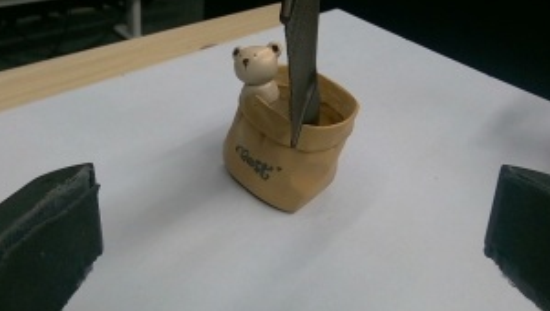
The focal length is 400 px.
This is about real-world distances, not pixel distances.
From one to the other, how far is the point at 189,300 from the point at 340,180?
15.6 centimetres

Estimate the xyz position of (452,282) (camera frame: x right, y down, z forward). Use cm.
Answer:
(11.6, 8.4, 26.6)

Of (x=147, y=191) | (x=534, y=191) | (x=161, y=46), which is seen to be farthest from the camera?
(x=161, y=46)

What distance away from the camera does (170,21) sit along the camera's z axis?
2.05 metres

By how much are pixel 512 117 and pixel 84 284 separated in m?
0.46

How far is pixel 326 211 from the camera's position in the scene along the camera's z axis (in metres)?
0.29

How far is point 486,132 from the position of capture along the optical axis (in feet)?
1.40

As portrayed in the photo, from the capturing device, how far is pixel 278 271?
245 mm

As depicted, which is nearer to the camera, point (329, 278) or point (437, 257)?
point (329, 278)

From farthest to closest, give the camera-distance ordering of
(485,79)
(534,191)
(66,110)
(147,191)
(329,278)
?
(485,79)
(66,110)
(147,191)
(329,278)
(534,191)

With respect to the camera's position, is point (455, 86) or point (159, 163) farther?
point (455, 86)

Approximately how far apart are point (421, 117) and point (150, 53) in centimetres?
31.4

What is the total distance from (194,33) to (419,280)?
16.15 inches

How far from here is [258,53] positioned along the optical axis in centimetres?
24.0

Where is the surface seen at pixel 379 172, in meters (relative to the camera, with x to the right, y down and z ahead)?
(0.088, 0.015, 0.339)

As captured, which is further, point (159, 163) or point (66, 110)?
point (66, 110)

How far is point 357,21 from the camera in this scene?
2.026 ft

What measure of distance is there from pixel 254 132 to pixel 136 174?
97mm

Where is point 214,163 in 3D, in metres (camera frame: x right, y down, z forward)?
(-0.047, 0.006, 0.308)

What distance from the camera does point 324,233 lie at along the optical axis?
10.86 inches

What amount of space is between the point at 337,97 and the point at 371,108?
15.2cm

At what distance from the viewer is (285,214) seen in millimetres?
283

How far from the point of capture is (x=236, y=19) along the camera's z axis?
1.930 ft
